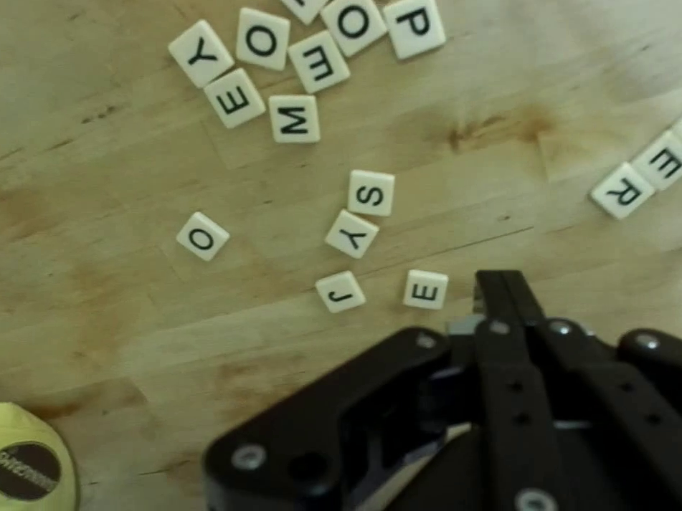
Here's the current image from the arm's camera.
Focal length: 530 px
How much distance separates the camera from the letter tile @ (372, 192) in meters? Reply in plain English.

That's 0.23 m.

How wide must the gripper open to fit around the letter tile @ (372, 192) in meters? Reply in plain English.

I'd say 0.02 m.

